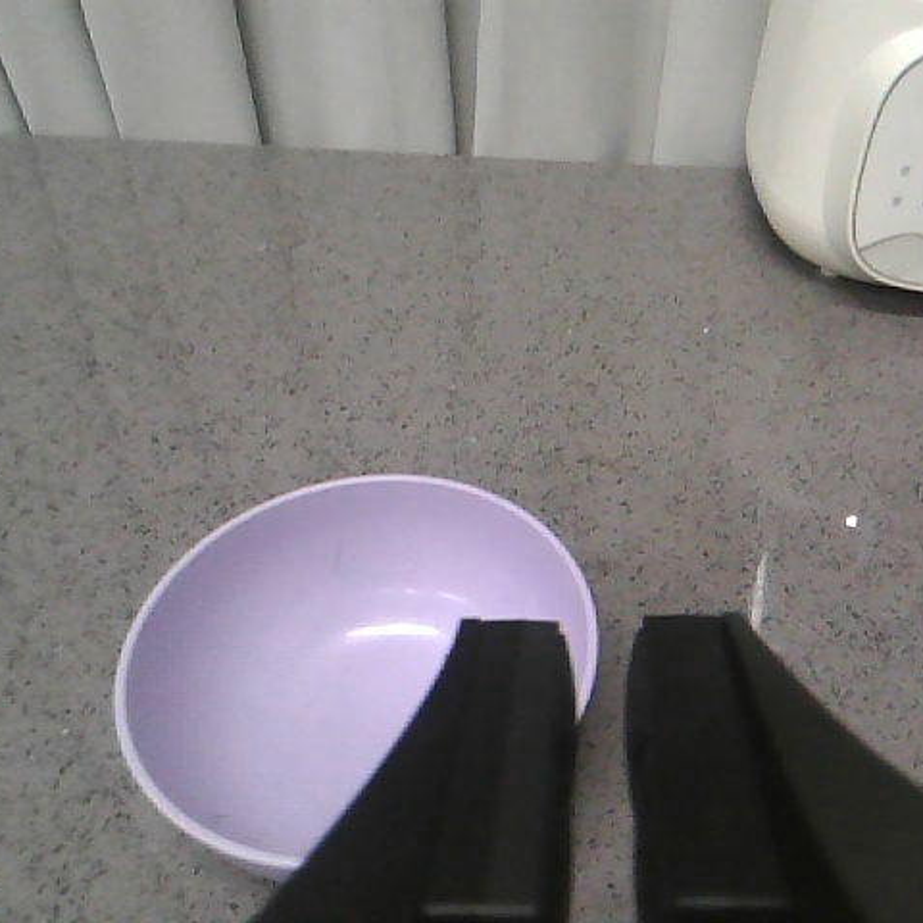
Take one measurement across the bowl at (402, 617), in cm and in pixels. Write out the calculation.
Physical span ≈ 13.5 cm
Opposite edges: (131, 768), (552, 535)
Apparent span = √((552 - 131)² + (768 - 535)²) = 481 px
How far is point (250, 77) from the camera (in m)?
0.637
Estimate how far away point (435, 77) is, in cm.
62.8
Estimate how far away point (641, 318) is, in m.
0.518
